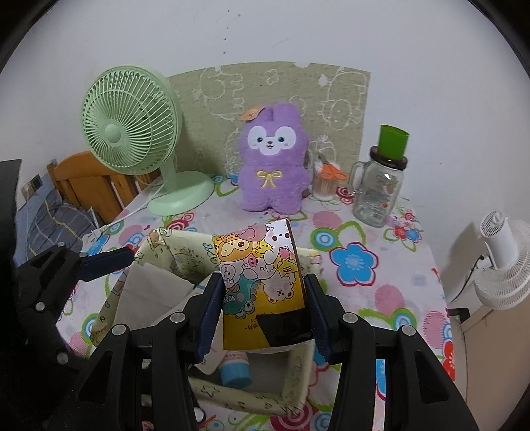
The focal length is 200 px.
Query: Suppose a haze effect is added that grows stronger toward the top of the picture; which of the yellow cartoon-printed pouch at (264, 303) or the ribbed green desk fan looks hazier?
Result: The ribbed green desk fan
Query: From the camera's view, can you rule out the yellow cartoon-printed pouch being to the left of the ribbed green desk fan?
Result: Yes
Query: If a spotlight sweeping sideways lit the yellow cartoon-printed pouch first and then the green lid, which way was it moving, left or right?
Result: Right
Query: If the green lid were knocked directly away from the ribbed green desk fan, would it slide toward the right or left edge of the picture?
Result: Right
